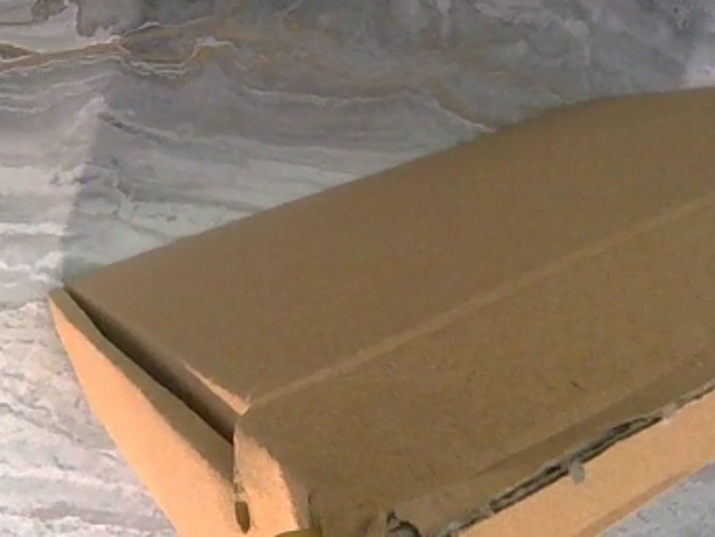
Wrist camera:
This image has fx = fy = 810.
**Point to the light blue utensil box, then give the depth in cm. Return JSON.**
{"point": null, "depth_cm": null}

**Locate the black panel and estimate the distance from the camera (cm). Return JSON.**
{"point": null, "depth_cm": null}

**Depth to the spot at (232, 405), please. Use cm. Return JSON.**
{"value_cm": 10.3}

